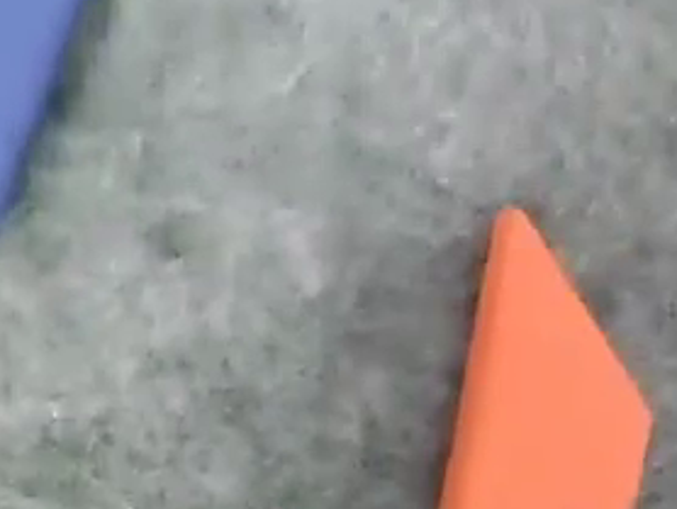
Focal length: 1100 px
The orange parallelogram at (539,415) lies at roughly 6 inches from the camera.
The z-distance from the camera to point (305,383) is 6 inches.
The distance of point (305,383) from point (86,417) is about 1 inch.
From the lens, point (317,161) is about 6 inches away.
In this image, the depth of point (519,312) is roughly 6 inches.
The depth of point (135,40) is 6 inches.
